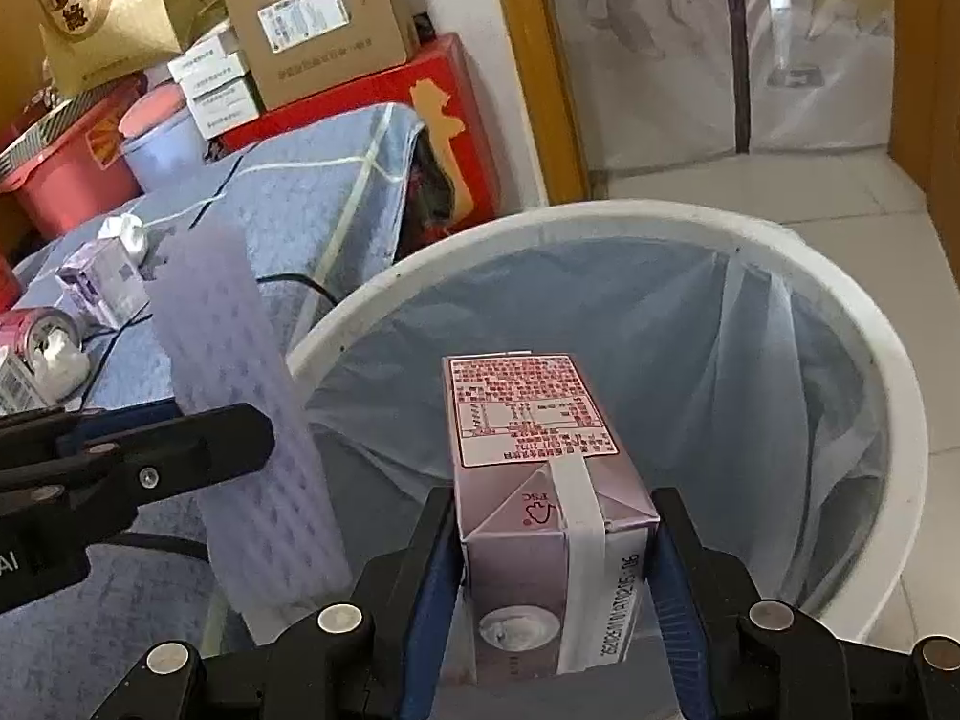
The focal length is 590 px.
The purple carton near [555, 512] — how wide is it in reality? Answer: 3.6 cm
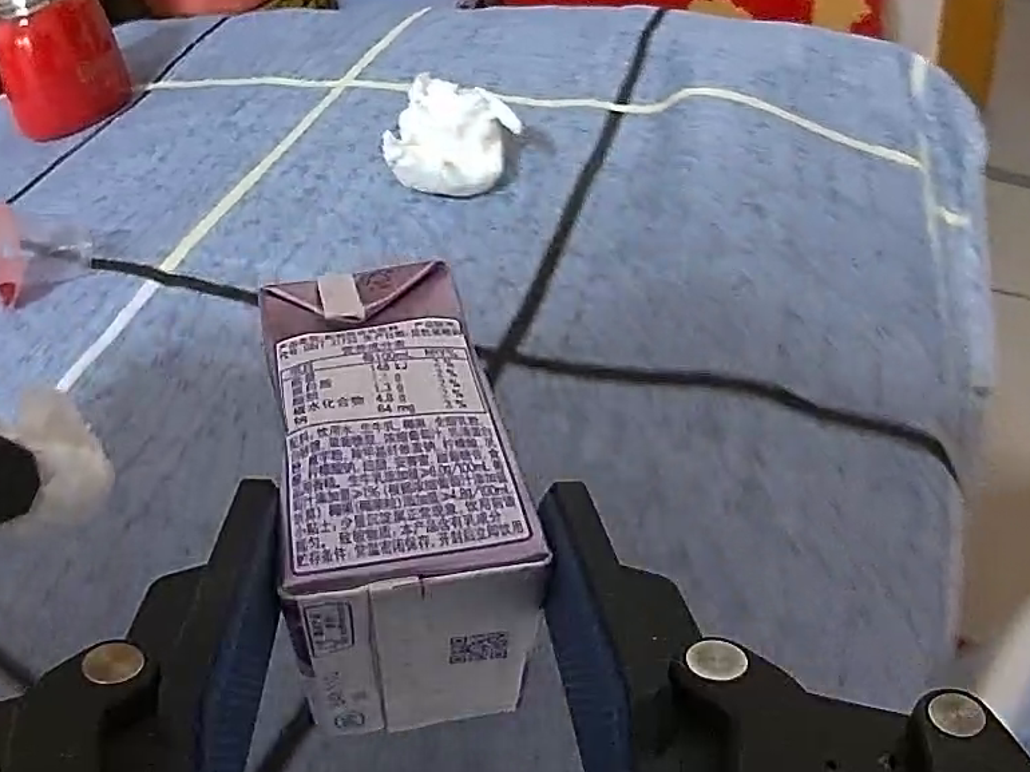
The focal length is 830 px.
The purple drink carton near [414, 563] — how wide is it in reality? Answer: 3.3 cm
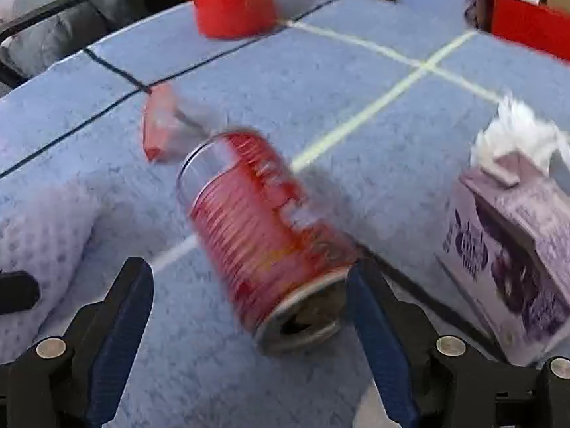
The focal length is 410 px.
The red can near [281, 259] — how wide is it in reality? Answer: 4.2 cm
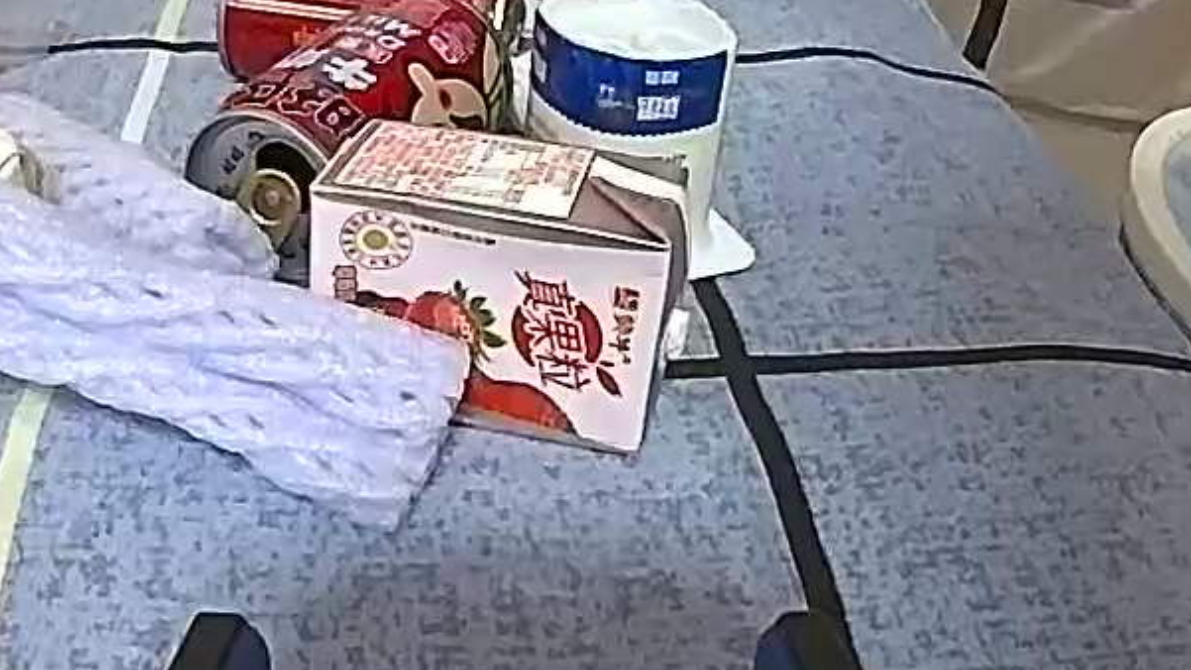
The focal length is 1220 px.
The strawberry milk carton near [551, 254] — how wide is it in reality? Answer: 7.2 cm
